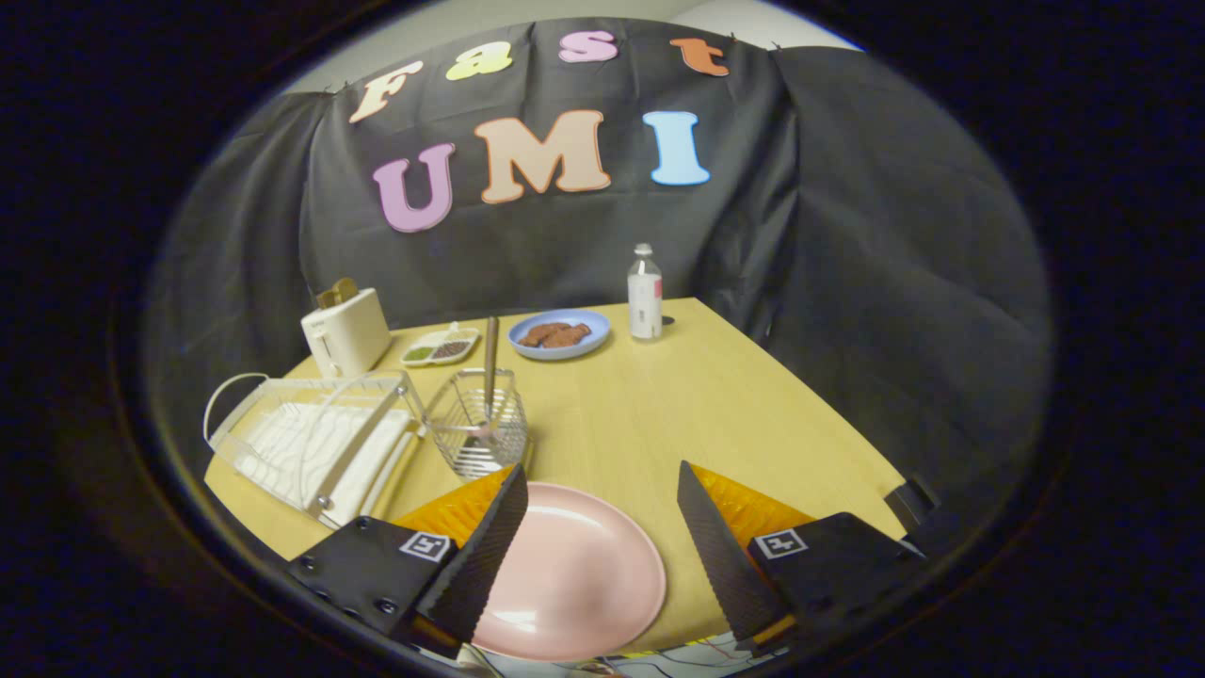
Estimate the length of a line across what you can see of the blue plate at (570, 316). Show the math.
Real size ~ 20.6 cm
Opposite edges: (510, 340), (609, 329)
Size in the image = sqrt((609 - 510)**2 + (340 - 329)**2) = 100 px
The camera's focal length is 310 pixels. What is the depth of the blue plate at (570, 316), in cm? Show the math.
Depth = focal length * real size / size in the image = 310 * 20.6 / 100 = 63.9 cm
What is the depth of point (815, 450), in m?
0.30
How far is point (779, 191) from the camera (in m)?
0.72
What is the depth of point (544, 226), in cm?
77.5
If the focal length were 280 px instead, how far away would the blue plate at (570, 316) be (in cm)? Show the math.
Depth = focal length * real size / size in the image = 280 * 20.6 / 100 = 57.7 cm
